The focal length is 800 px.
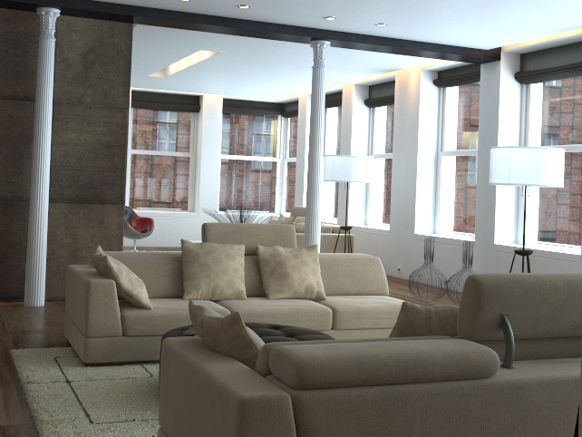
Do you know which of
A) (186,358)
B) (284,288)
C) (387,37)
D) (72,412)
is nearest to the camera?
(186,358)

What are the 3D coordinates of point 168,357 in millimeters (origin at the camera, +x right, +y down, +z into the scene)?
(-504, 569, 3330)

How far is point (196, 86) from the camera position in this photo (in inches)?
564

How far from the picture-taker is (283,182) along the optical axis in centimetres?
1669

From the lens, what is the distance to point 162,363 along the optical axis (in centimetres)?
341

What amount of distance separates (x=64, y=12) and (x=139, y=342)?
3.95m

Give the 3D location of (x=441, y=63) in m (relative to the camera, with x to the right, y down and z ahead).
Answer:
(2.04, -2.11, 10.80)

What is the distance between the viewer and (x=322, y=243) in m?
11.8

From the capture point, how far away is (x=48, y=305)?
310 inches

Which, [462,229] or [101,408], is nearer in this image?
[101,408]

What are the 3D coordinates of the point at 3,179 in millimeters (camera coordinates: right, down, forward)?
(-2845, -390, 7900)

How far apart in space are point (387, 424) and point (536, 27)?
6439 mm

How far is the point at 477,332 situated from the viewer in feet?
10.3

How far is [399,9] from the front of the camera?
7611 mm

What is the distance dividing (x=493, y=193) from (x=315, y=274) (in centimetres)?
414

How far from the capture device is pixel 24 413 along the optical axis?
14.0 ft

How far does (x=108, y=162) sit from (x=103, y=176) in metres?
0.15

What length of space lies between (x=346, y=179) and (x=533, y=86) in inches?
108

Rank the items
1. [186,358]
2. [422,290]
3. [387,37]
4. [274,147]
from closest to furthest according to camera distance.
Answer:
[186,358], [387,37], [422,290], [274,147]

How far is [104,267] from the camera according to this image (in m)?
5.35

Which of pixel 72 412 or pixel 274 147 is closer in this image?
pixel 72 412

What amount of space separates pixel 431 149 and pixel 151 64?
430 cm
